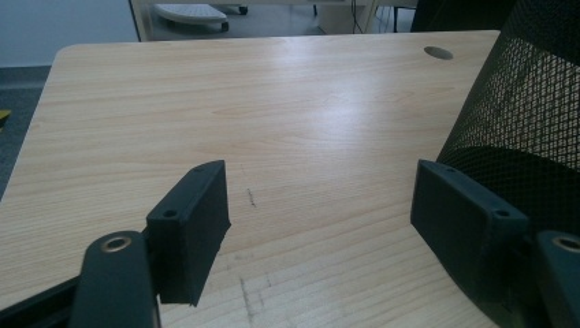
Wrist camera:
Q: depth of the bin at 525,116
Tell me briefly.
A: It's about 15.0 centimeters away.
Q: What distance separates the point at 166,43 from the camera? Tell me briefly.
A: The depth is 41.3 centimeters.
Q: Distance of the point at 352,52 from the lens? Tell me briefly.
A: I'd say 45.9 centimeters.
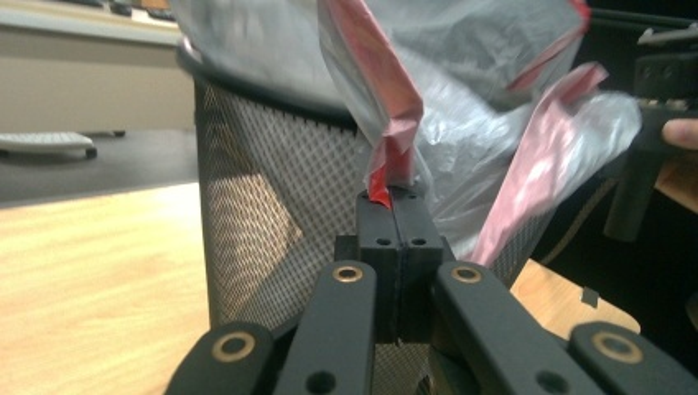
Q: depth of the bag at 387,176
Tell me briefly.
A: It's about 11.9 centimeters away.
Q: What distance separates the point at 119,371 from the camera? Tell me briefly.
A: The depth is 29.7 centimeters.
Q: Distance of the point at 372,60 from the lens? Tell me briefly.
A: I'd say 10.3 centimeters.
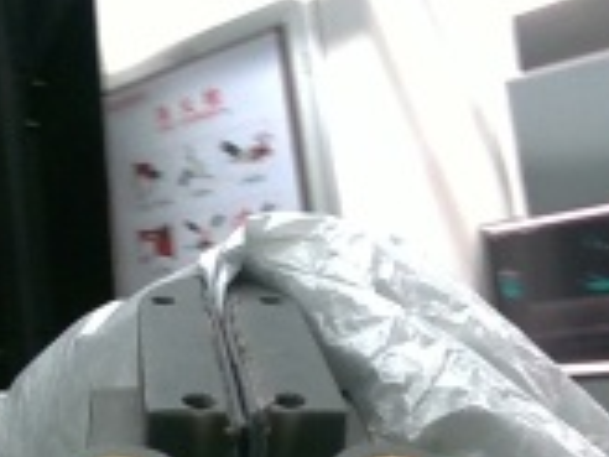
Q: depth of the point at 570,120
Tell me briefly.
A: It's about 214.5 centimeters away.
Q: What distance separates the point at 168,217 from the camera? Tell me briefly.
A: The depth is 175.3 centimeters.
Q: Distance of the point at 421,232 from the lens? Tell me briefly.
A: I'd say 167.5 centimeters.
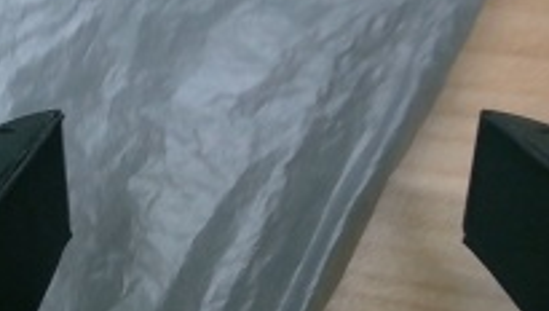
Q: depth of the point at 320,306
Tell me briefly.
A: It's about 17.0 centimeters away.
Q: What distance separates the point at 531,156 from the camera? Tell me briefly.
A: The depth is 8.8 centimeters.
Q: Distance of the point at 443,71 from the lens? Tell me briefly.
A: I'd say 17.4 centimeters.
